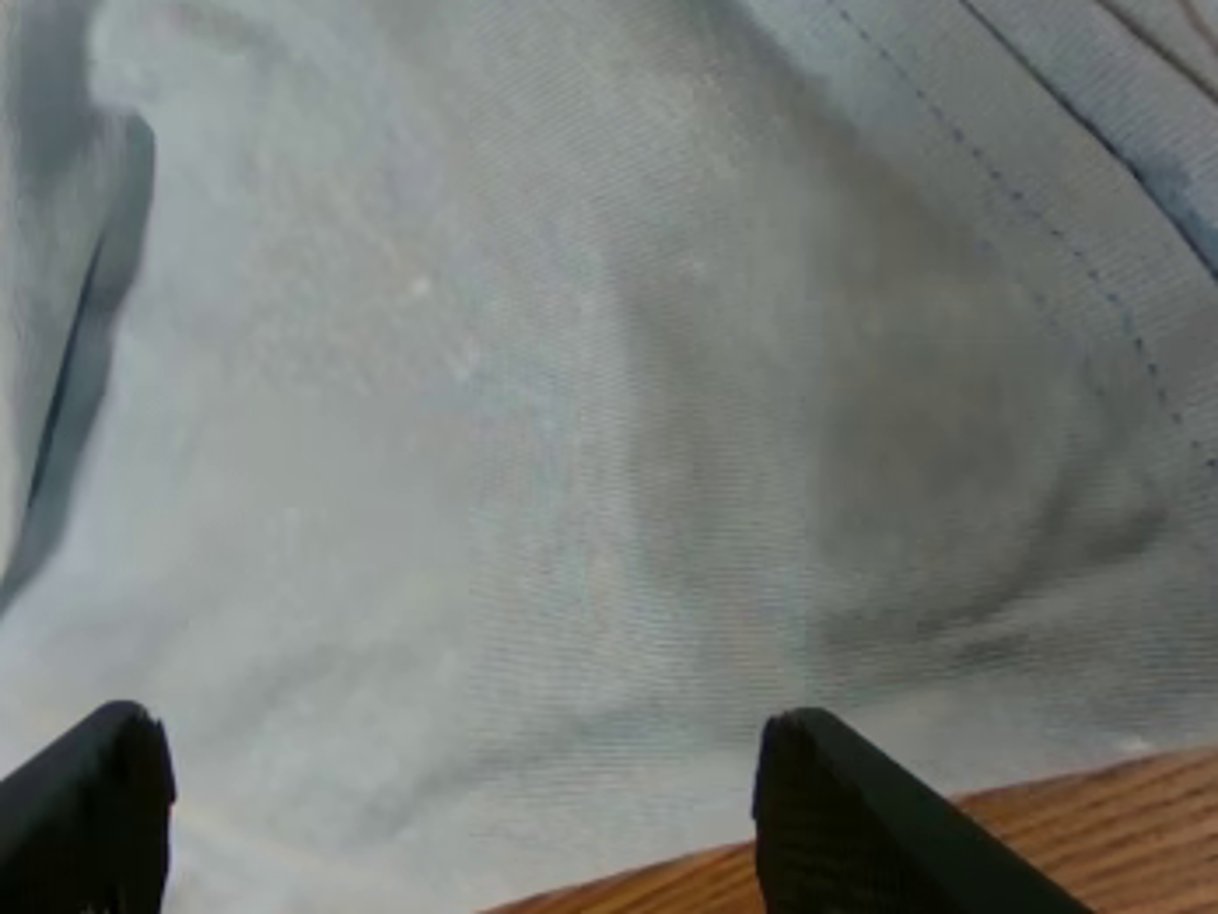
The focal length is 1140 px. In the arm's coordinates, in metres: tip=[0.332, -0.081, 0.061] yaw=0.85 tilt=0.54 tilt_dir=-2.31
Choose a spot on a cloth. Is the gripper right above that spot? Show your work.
Cloth: at (652, 278)
Going straight down, the gripper lands at: (736, 426)
Offset right in the picture ≈ -0.014 m
Offset up in the picture ≈ 0.019 m
Picture right, in the arm's axes = (cos(yaw), sin(yaw)) = (cos(0.85), sin(0.85)) = (0.660, 0.751)
Picture up, in the arm's axes = (-sin(yaw), cos(yaw)) = (-0.751, 0.660)
Move = offset right × picture right + offset up × picture up = -0.014 × (0.660, 0.751) + 0.019 × (-0.751, 0.660) = (-0.024, 0.002) m
New position = tip + move = (0.332, -0.081) + (-0.024, 0.002) = (0.308, -0.079) m
Length of the move = √((-0.024)² + 0.002²) = 0.024 m
Lined up (within 0.02 m)? 0.024 ≥ 0.02, so no
